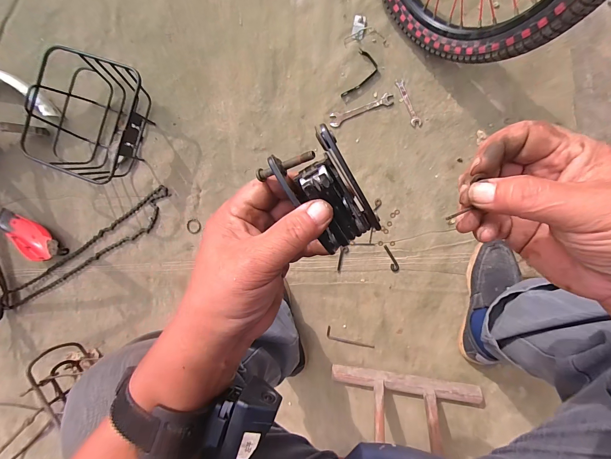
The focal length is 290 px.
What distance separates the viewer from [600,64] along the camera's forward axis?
0.63 metres

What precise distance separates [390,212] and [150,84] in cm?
66.2

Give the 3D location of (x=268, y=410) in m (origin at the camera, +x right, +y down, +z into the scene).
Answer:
(-0.027, 0.130, 0.211)

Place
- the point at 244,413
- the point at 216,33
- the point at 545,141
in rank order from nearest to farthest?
1. the point at 545,141
2. the point at 244,413
3. the point at 216,33

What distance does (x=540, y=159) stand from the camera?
18.6 centimetres

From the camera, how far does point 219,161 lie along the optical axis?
0.71 metres

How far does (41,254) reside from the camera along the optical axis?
2.402 ft

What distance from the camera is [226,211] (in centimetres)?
20.7

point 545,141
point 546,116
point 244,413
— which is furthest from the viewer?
point 546,116

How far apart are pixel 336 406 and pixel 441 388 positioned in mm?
241

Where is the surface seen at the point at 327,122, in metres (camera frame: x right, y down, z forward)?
(0.053, -0.254, 0.695)

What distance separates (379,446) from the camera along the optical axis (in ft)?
1.02

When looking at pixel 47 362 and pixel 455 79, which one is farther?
pixel 47 362

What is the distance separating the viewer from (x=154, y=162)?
723mm

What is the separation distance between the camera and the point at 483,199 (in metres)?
0.18

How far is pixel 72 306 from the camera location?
77.1cm

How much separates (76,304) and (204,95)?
2.085 ft

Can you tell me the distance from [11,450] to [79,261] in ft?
1.77

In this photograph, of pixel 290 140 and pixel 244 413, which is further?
pixel 290 140

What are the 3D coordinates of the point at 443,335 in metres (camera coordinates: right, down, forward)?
(0.313, 0.240, 0.666)

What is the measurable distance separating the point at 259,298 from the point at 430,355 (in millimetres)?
626

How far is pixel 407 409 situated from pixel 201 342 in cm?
66.1

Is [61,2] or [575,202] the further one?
[61,2]
